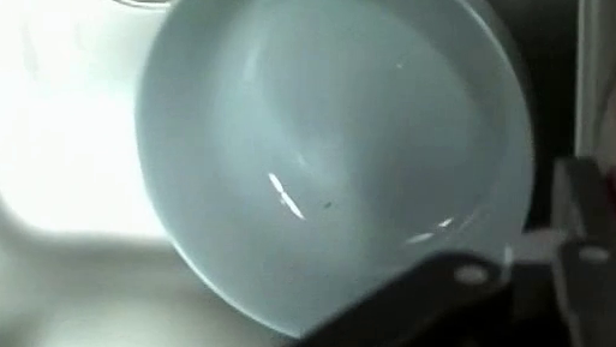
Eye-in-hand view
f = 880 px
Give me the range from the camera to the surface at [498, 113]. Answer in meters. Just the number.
0.382
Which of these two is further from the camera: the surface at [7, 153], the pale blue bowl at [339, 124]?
surface at [7, 153]
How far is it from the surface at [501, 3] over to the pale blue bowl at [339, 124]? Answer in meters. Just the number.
0.098
